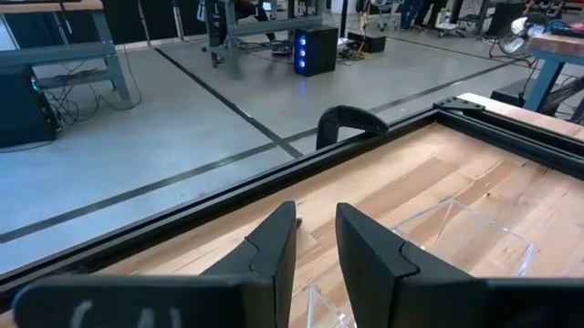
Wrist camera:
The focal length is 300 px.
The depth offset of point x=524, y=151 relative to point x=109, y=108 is -6.9 ft.
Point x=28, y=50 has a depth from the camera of 6.6 ft.
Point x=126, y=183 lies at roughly 5.5 ft from the camera.
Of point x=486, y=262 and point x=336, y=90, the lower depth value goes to point x=486, y=262.
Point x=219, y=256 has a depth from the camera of 0.9 ft.
